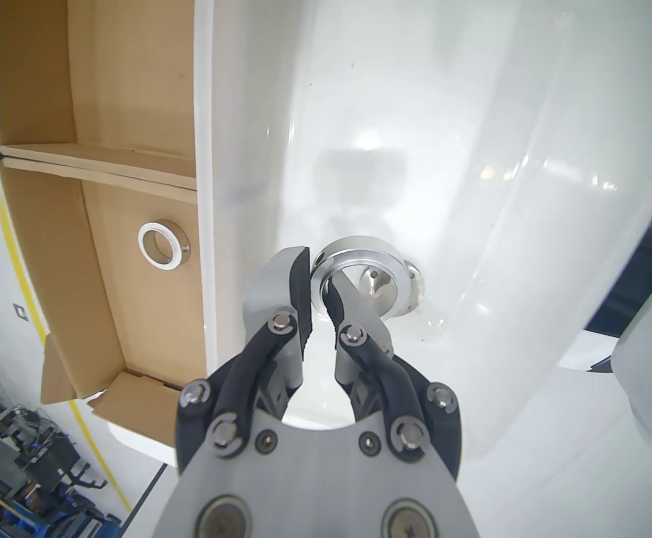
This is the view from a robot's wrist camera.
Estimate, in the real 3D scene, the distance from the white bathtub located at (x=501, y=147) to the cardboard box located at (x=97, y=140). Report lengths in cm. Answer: 34.3
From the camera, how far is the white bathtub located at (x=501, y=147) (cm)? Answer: 16.2
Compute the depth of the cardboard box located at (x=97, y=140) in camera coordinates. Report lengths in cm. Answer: 21.6
